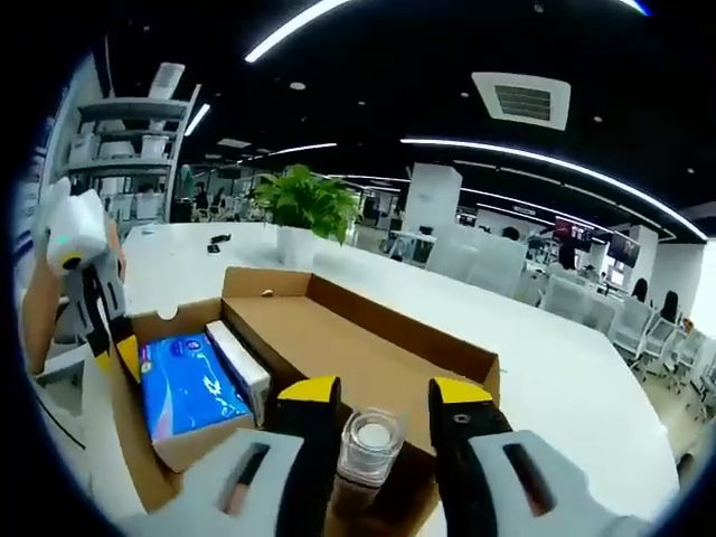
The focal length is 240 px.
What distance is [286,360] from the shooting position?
17.4cm

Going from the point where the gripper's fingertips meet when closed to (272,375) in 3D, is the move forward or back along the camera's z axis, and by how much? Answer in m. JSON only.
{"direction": "forward", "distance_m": 0.056}

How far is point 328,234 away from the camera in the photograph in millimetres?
739

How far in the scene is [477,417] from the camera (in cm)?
6.8

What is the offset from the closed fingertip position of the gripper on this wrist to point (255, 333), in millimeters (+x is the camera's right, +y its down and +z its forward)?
(-128, 3, 72)

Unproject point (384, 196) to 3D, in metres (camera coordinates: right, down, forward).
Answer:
(0.166, -1.787, 5.306)

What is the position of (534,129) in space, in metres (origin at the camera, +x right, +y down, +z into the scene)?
(1.997, -1.830, 2.082)

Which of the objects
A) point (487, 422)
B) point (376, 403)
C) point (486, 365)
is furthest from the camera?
point (486, 365)

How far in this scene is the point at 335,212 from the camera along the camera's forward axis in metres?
0.739

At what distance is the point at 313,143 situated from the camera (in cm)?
460.1

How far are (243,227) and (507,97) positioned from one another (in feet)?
8.770

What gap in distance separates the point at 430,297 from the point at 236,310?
1.935 feet

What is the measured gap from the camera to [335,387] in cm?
9.4

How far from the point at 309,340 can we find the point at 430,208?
556.7 centimetres

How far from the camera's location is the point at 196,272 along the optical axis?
0.510m

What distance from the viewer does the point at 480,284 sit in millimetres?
1006

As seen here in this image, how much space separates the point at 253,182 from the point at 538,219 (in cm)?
663.9

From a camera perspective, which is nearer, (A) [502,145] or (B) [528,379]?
(B) [528,379]

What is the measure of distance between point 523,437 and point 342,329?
10.07 inches

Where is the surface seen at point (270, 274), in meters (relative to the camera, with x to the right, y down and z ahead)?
(-0.149, 0.002, 0.306)

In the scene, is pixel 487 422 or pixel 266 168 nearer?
pixel 487 422

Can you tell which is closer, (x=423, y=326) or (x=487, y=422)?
(x=487, y=422)

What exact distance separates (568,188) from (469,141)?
2.652 meters

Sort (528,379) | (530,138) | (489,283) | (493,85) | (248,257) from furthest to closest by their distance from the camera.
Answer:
(530,138), (493,85), (489,283), (248,257), (528,379)

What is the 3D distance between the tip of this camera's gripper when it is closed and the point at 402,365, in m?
0.118

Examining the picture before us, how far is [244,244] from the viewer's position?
934 millimetres

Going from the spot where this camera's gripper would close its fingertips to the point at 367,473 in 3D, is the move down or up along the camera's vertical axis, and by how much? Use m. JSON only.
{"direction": "down", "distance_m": 0.046}
